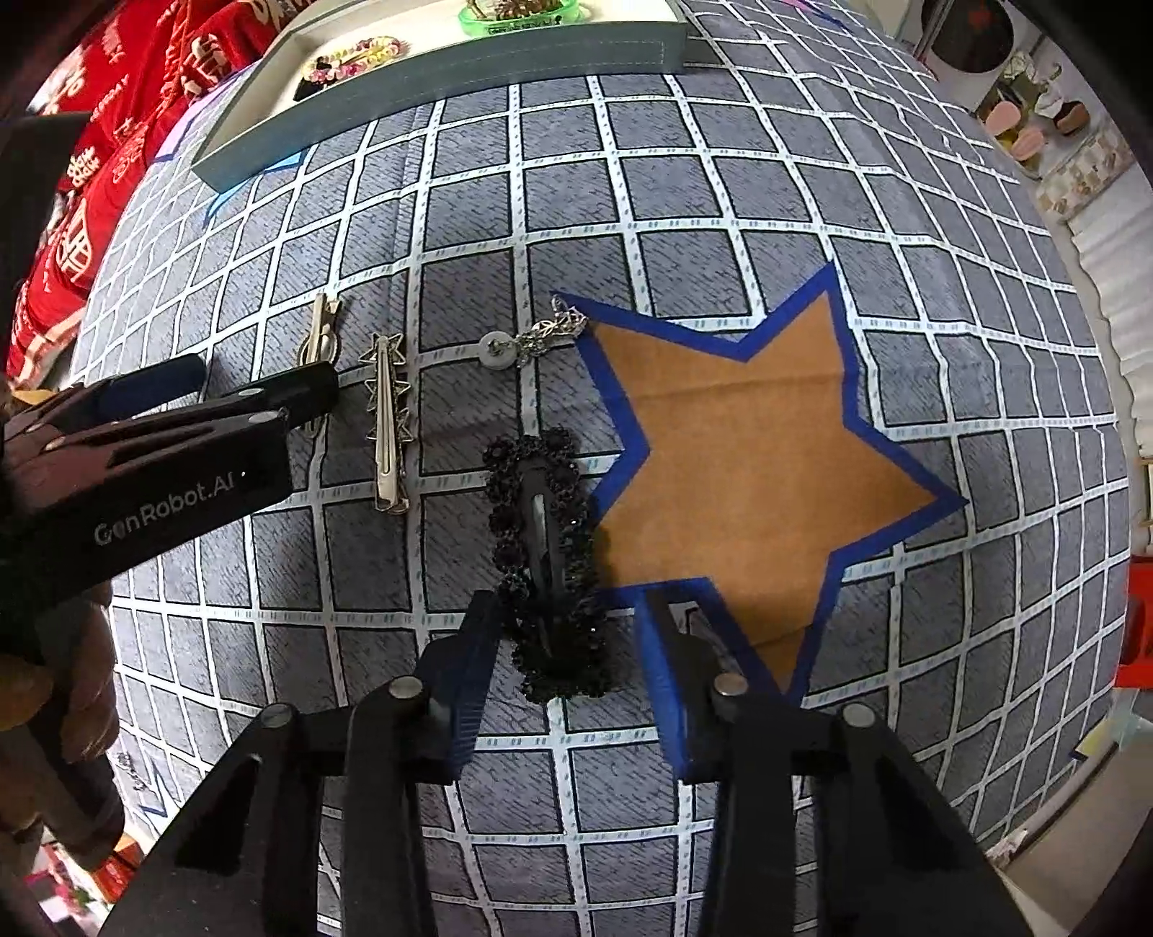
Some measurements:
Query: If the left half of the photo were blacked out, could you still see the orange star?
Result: yes
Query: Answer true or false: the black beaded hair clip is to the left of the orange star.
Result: true
